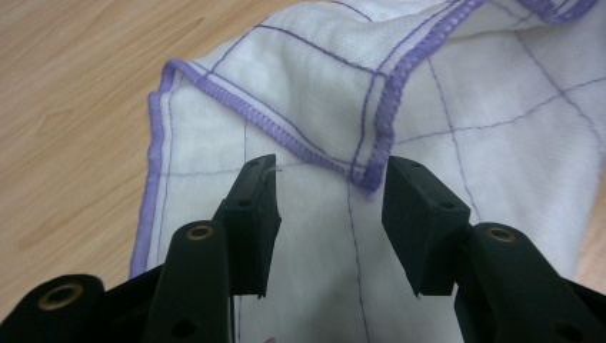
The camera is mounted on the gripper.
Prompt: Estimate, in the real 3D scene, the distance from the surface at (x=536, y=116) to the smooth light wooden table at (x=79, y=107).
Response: 22.9 cm

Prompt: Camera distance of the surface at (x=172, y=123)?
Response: 15.7 cm

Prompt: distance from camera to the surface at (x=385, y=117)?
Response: 11.2 cm

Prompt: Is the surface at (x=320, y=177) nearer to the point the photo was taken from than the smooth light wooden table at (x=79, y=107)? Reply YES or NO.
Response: YES

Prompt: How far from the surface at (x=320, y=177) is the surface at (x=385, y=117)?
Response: 3.9 cm

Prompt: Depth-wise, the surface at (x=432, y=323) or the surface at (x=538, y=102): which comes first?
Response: The surface at (x=432, y=323)

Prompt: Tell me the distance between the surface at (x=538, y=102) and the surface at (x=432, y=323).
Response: 10.6 cm

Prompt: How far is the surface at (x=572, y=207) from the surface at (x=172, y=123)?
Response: 17.6 cm

